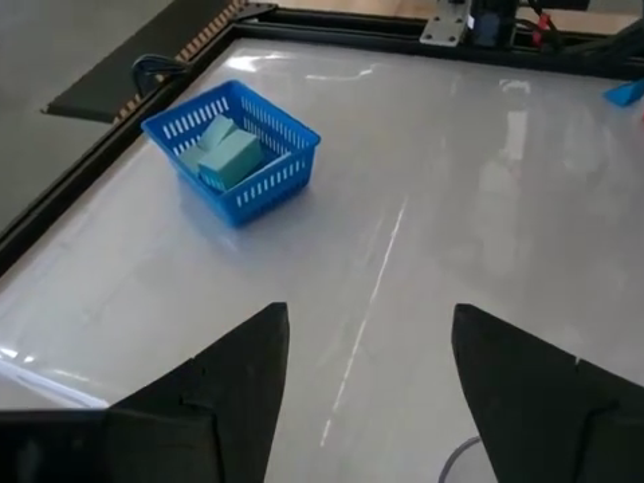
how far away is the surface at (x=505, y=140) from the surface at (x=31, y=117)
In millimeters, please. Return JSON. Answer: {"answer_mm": 2405}
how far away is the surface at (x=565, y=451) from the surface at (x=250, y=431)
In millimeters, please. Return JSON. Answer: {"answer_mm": 49}
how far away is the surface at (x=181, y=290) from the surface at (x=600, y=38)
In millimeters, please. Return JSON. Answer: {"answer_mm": 582}
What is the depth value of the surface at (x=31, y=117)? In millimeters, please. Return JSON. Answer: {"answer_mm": 2158}
